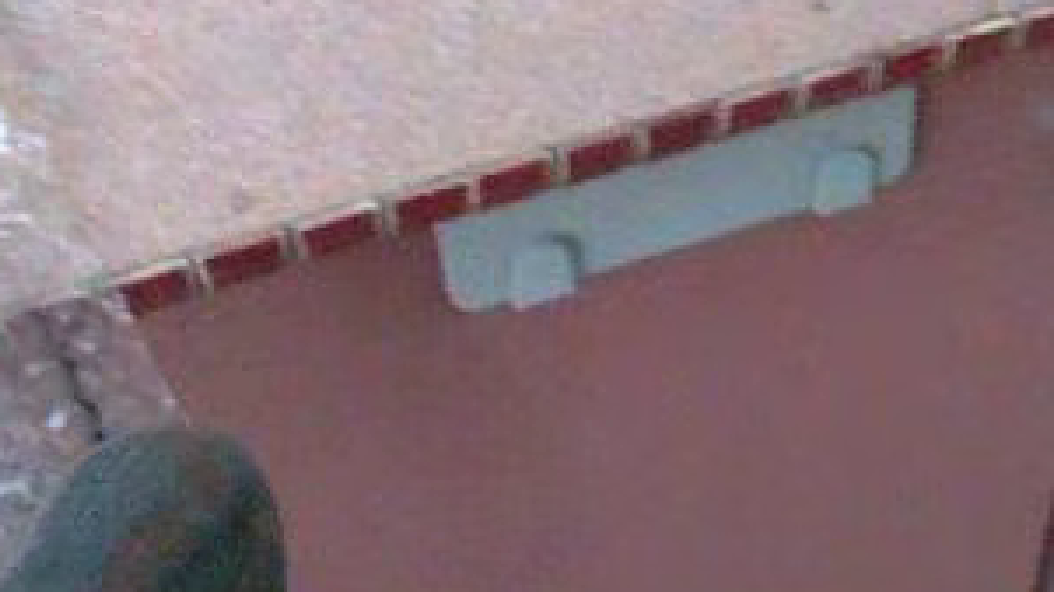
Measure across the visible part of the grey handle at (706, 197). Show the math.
True span ≈ 14.9 cm
Edges: (441, 279), (916, 133)
Span in the image = √((916 - 441)² + (279 - 133)²) = 497 px
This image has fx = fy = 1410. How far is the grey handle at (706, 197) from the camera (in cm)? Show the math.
Distance = focal length × true span / span in the image = 1410 × 14.9 / 497 = 42.3 cm
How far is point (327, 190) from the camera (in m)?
0.302
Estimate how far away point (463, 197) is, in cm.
31.8
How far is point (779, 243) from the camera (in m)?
0.432
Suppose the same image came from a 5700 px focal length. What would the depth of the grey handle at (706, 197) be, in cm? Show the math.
Distance = focal length × true span / span in the image = 5700 × 14.9 / 497 = 170.9 cm
